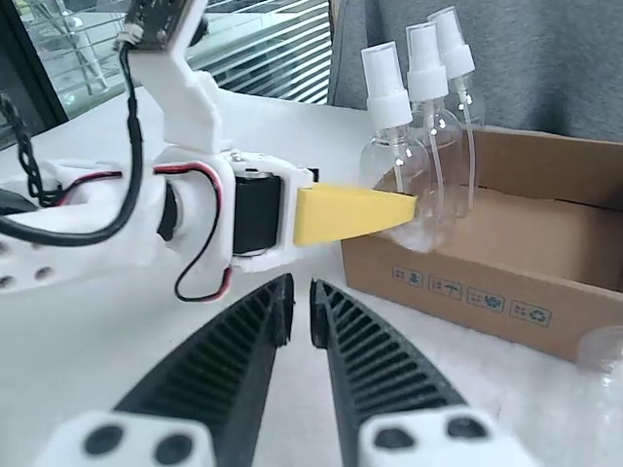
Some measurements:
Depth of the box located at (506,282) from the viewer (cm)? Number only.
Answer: 22.0
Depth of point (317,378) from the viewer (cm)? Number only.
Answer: 24.5
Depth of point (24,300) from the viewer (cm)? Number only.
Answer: 32.5
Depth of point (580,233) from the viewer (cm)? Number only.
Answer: 31.7
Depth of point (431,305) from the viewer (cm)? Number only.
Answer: 25.9
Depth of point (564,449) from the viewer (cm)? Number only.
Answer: 20.1
